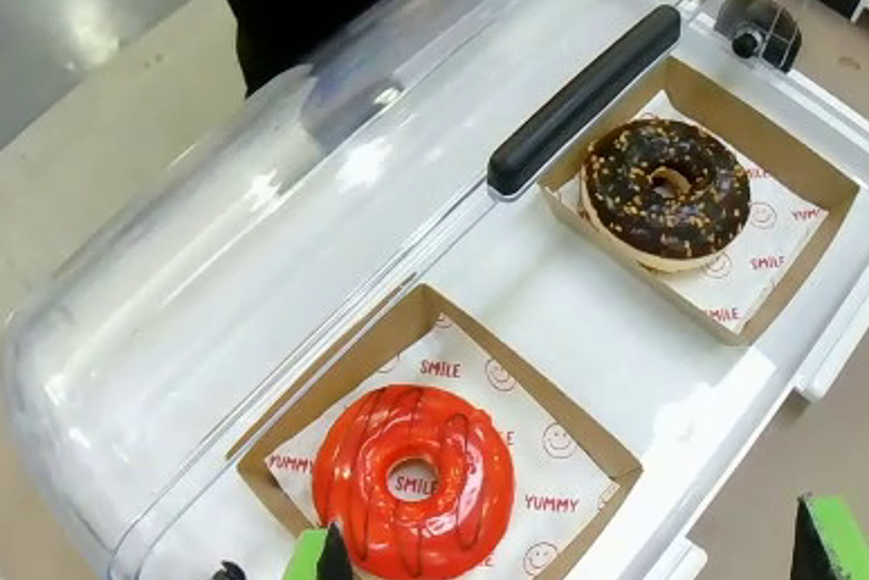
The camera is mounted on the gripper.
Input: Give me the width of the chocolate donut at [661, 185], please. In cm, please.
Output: Roughly 8.9 cm.
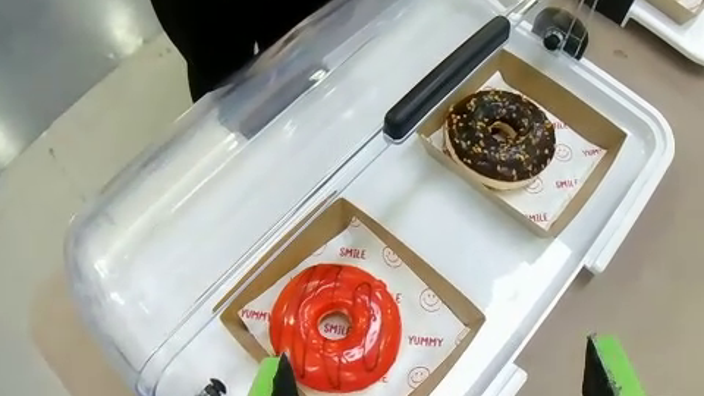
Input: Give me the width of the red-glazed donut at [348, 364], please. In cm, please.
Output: Roughly 9.2 cm.
